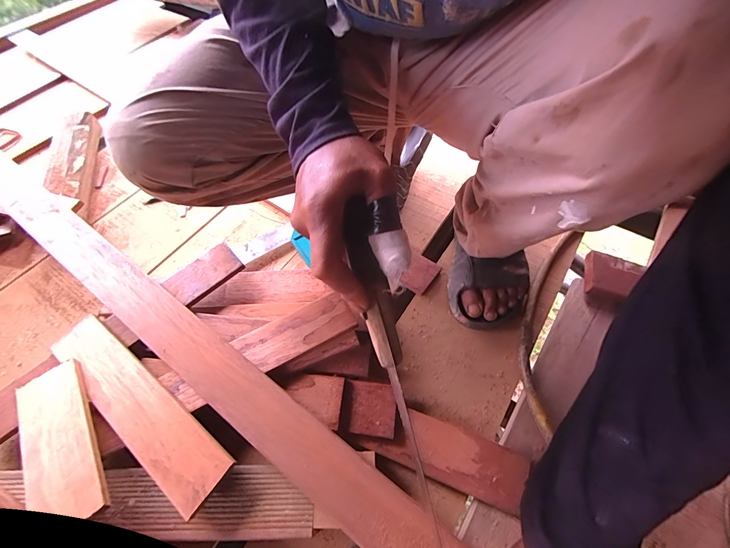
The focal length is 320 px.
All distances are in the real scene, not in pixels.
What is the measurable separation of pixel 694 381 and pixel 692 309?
0.041 metres

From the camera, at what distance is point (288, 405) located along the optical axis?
38.4cm

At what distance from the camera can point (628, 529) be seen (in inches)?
9.09

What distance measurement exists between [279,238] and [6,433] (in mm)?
443

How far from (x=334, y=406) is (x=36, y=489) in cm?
31.7

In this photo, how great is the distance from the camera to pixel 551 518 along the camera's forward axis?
256 millimetres

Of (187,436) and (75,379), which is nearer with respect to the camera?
(187,436)

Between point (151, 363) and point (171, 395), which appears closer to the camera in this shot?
point (171, 395)

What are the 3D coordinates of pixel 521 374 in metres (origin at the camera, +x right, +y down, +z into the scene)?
(0.221, 0.141, 0.448)

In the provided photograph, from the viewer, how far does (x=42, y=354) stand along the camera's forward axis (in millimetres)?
504

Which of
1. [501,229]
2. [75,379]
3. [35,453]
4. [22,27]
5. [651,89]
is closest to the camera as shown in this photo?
[651,89]

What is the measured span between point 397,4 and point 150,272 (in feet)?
1.877

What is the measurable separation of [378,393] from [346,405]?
45 mm

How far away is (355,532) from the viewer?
1.089 feet

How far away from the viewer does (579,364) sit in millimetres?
461

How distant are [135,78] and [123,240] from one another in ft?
2.956

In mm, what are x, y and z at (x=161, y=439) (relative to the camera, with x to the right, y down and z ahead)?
(-236, 192, 368)

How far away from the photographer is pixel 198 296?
49.4 cm

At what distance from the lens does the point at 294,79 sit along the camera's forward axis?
24.8 cm

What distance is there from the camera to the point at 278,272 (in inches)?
21.61

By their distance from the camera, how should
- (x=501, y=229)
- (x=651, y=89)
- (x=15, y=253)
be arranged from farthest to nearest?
(x=15, y=253) > (x=501, y=229) > (x=651, y=89)

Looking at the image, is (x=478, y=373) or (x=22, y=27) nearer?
(x=478, y=373)

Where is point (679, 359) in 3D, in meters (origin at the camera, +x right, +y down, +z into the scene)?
(0.186, 0.050, 0.188)
